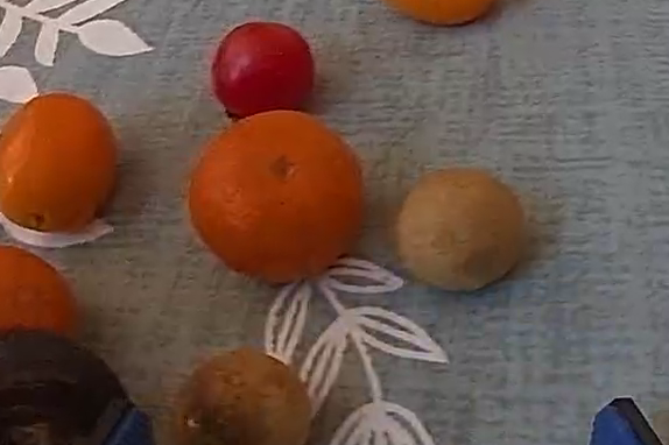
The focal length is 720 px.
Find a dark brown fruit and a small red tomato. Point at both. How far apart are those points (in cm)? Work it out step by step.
Dark brown fruit: at (20, 396), depth: about 12.8 cm
Small red tomato: at (259, 64), depth: about 19.0 cm
Offset in the image plane: about 8.7 cm
Depth offset = 19.0 - 12.8 = 6.2 cm
Straight-line distance = sqrt(offset in the image plane^2 + depth offset^2) = sqrt(8.7^2 + 6.2^2) = 10.7 cm
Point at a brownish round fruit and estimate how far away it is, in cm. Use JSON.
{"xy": [240, 411], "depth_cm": 12.9}
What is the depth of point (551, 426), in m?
0.137
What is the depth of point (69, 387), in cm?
13.1
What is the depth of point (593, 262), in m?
0.158
